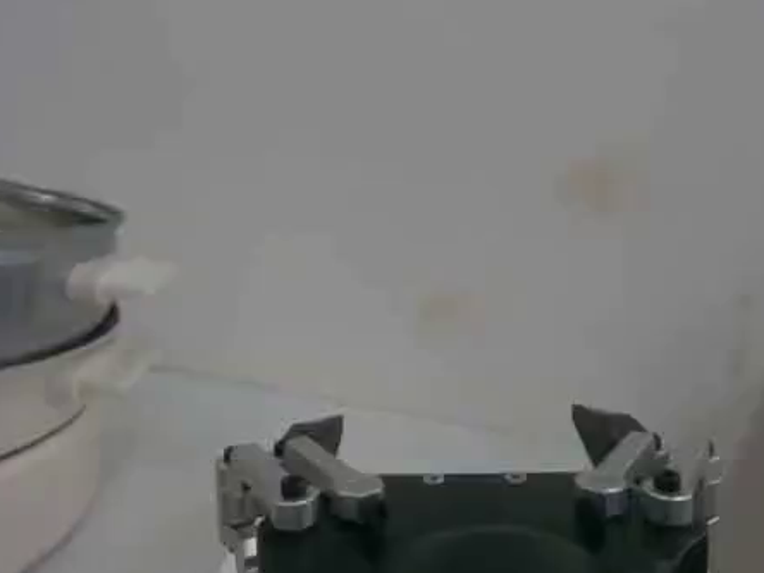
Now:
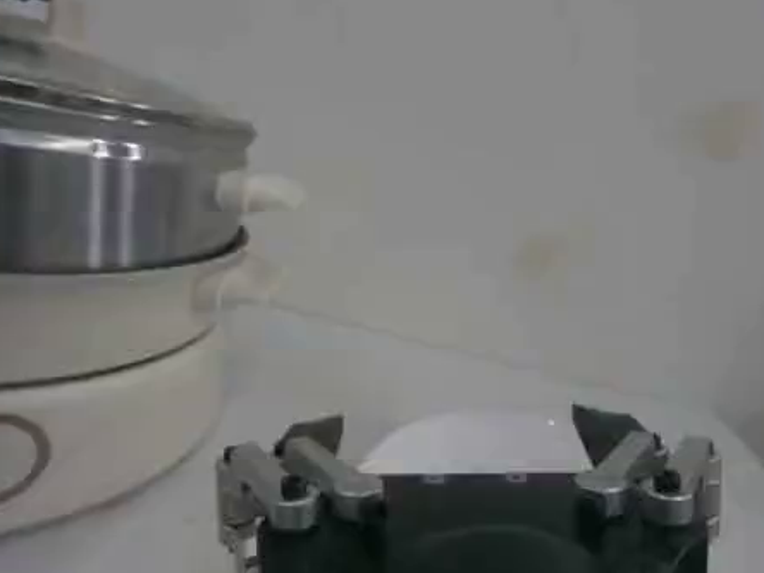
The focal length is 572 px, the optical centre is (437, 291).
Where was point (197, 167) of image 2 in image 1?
[49, 264]
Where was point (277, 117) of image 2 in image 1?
[178, 186]
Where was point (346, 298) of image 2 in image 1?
[256, 359]
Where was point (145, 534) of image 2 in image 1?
out of view
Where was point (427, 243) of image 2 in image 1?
[332, 301]
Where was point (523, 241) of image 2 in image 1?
[425, 295]
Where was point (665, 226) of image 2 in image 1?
[556, 275]
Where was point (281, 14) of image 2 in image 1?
[177, 87]
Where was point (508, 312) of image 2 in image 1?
[415, 364]
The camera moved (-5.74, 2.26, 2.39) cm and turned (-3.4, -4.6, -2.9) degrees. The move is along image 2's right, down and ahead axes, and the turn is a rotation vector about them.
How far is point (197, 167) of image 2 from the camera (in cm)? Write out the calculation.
Match in image 1: (49, 264)
Lens distortion: small
With the camera's turn undone = (49, 264) rotated by (3.4, 4.6, 2.9) degrees = (113, 214)
Disparity in x = 113 − 197 = -84 px
Pixels from centre = 113 − 437 = -324 px
Depth = (focal length × move right − pixels from centre × move ahead) ÷ disparity = (572 × (-5.74) − (-324) × 2.39) ÷ (-84) = (-3283.28 − (-774.36)) ÷ (-84) = -2508.92 ÷ (-84) = 29.9 cm
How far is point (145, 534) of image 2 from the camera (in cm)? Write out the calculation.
Match in image 1: out of view, so can't triangulate
Depth by eye ≈ 31.4 cm
